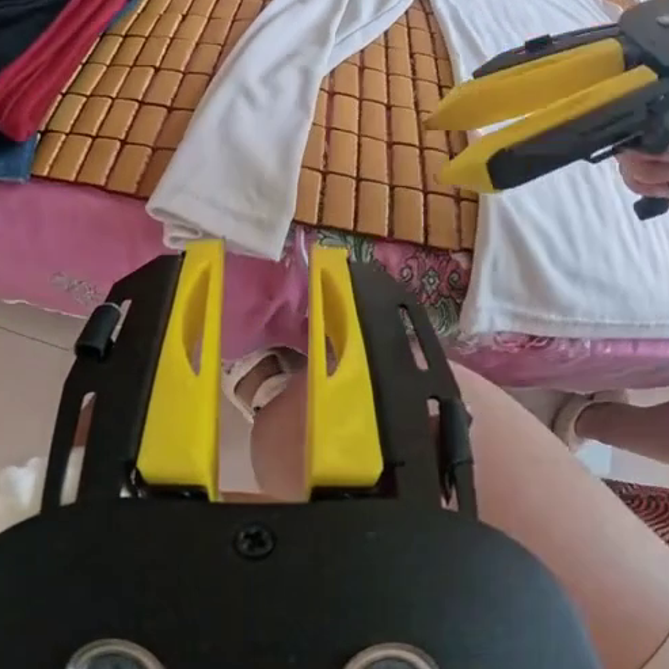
How far is the surface at x=217, y=202 away from the surface at x=56, y=206?
(A) 17.4 cm
(B) 11.5 cm
(C) 7.5 cm
B
Quick one: depth of the surface at x=56, y=206?
(A) 9.2 cm
(B) 19.3 cm
B
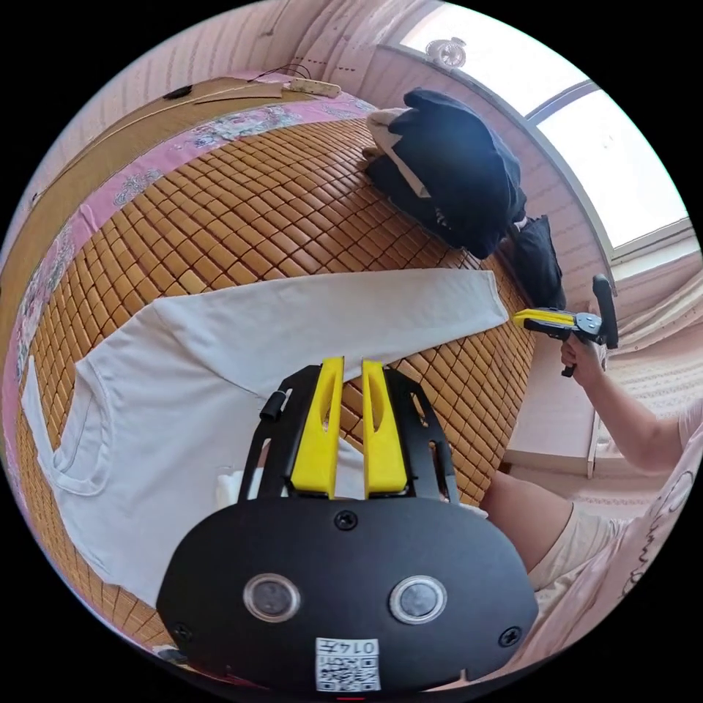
How far is the surface at x=373, y=325 away from the surface at x=435, y=316?
(A) 12.7 cm
(B) 7.4 cm
(C) 21.7 cm
A
Quick one: depth of the surface at x=485, y=385?
(A) 22.7 cm
(B) 37.2 cm
B
